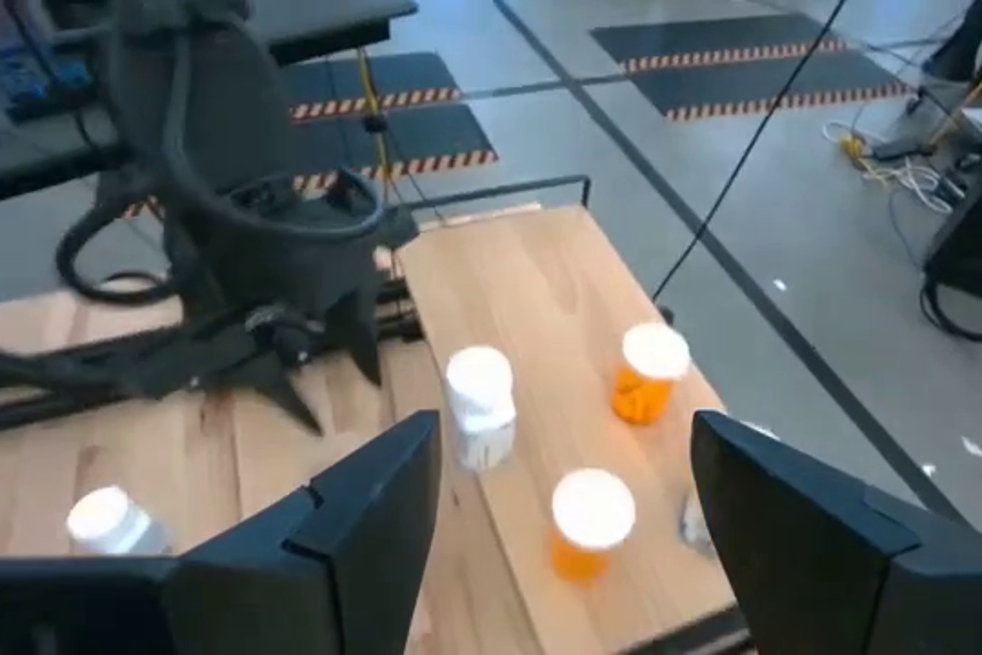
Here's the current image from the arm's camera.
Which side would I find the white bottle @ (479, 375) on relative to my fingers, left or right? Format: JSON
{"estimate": "left"}
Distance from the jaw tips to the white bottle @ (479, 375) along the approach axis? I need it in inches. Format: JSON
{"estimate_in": 8.9}
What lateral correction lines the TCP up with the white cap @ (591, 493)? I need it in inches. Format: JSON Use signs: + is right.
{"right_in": 1.2}
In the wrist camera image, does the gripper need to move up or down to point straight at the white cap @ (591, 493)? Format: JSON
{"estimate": "down"}
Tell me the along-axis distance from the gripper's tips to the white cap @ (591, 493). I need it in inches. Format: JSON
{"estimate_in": 7.0}
